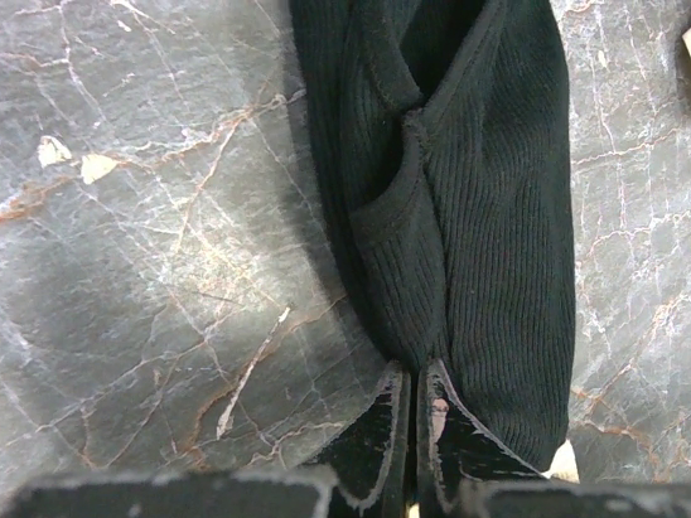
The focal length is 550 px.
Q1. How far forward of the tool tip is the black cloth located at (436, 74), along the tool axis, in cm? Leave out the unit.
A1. 5.6

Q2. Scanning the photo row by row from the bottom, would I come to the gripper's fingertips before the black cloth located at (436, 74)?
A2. yes

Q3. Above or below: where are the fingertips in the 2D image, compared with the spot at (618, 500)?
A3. above

